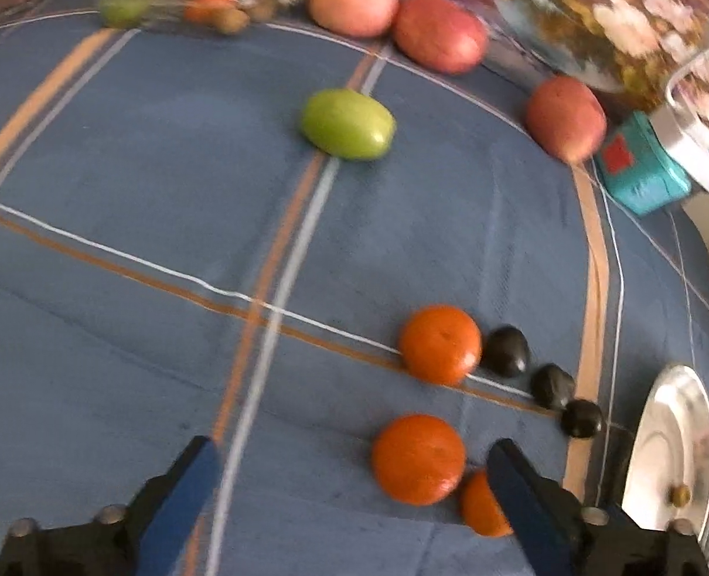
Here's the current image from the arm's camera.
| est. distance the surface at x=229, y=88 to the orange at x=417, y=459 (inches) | 9 |
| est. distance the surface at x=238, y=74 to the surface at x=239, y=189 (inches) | 4 |
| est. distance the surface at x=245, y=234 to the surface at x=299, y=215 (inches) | 1 |
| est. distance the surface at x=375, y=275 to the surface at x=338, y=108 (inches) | 4 |
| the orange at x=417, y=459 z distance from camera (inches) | 5 |
